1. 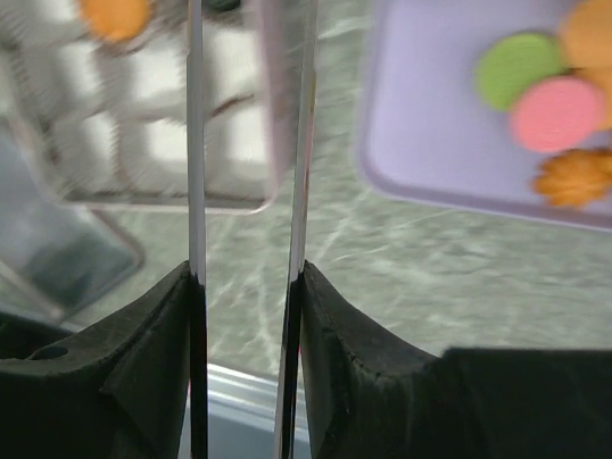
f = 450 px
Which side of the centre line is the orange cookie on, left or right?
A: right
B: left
B
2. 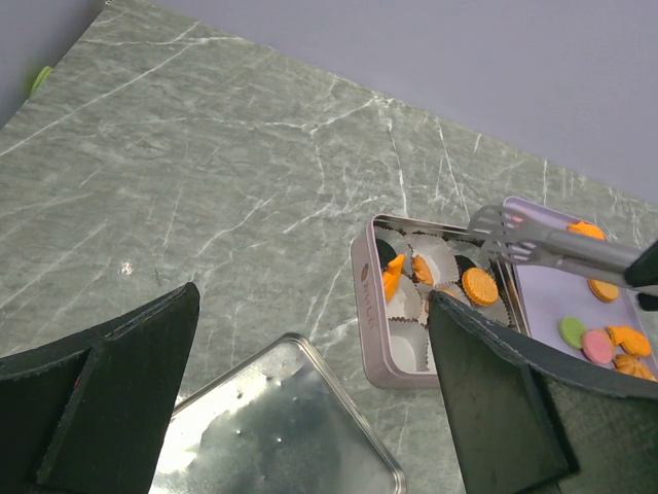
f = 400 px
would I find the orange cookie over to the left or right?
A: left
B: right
B
